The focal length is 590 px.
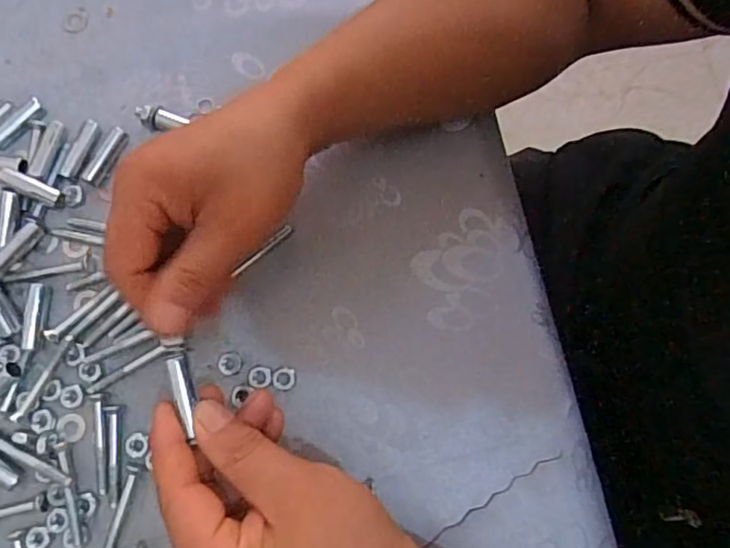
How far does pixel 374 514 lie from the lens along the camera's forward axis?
26.2 centimetres

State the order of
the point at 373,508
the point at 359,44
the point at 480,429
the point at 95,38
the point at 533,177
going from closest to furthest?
the point at 373,508 → the point at 359,44 → the point at 480,429 → the point at 95,38 → the point at 533,177

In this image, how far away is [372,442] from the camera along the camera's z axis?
13.35 inches

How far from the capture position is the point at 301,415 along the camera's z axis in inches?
13.43

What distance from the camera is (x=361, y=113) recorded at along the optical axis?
0.32 m

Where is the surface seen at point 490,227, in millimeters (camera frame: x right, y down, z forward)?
(77, -29, 365)

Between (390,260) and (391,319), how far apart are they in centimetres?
3.7

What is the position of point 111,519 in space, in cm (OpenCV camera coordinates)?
(-14.2, 13.7, 33.0)

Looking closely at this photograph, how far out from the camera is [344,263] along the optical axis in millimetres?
362

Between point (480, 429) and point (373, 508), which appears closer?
point (373, 508)

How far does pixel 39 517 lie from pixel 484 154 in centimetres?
33.6

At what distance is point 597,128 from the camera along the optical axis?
0.65 meters

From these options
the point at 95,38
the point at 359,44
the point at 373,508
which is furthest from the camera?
the point at 95,38

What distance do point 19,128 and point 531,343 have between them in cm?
34.4

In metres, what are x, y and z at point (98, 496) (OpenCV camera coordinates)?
(-0.151, 0.125, 0.333)

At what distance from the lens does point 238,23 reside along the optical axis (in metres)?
0.40

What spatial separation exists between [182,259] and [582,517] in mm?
259

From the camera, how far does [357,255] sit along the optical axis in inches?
14.28

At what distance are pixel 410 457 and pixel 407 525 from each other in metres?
0.04

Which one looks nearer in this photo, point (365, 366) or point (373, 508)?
point (373, 508)

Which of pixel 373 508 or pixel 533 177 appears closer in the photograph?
pixel 373 508

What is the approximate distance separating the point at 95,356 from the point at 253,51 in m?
0.22

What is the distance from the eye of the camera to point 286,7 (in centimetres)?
40.0
